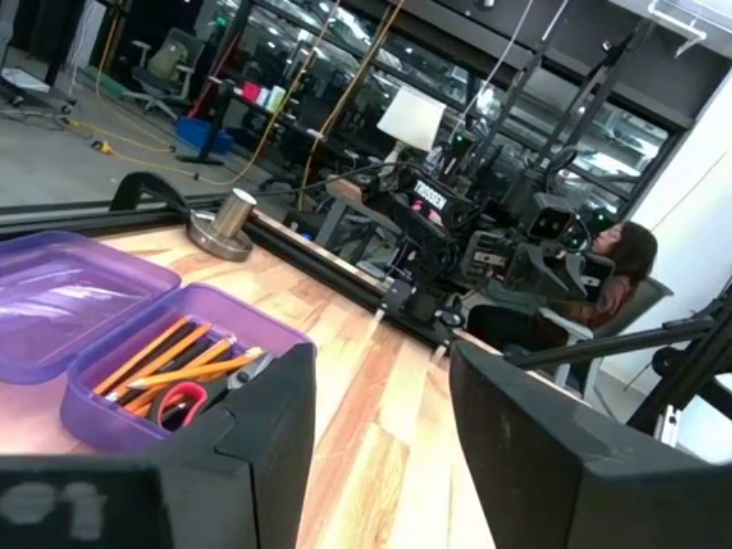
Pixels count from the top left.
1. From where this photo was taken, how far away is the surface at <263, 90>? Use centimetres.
387 cm.
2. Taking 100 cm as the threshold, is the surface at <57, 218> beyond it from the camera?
No.
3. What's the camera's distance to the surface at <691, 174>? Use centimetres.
343 cm.
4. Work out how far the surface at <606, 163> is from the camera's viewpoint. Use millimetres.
3481 mm.
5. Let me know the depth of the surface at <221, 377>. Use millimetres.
366 mm.
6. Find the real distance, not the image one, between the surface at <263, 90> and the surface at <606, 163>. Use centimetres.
259 cm.
